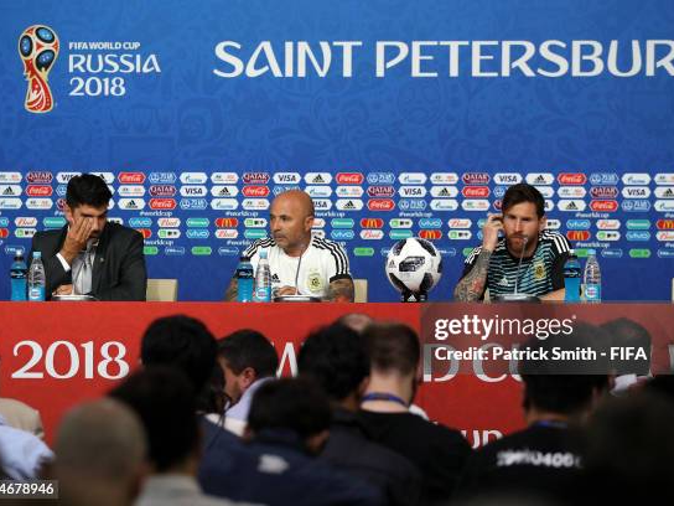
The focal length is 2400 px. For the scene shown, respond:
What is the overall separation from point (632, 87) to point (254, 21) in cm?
215

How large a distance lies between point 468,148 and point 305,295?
4028mm

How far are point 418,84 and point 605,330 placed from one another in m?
5.37

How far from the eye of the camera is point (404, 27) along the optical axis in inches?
526

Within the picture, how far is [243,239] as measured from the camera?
13.5 m

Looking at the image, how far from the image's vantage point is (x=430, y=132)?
1340cm

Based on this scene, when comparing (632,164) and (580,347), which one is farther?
(632,164)

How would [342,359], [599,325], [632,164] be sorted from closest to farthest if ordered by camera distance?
[342,359]
[599,325]
[632,164]

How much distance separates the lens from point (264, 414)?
4.68 meters

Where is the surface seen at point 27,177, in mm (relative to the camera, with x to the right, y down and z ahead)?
(-1757, -426, 13660)

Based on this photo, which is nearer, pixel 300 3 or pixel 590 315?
pixel 590 315

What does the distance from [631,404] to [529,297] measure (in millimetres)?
6285

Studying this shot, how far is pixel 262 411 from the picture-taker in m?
4.70

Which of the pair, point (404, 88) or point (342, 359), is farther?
point (404, 88)

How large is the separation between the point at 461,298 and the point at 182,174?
3.50m

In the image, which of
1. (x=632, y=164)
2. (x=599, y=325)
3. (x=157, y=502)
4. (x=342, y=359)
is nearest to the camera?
(x=157, y=502)

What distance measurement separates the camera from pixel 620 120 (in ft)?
43.5

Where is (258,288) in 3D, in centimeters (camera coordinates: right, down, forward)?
(-33, 15, 998)

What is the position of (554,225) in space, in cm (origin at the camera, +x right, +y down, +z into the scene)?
(120, -15, 1325)

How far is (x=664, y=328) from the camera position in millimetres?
8727

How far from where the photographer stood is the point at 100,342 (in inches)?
351

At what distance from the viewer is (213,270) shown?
13.6 m

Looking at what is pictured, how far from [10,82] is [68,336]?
5063mm
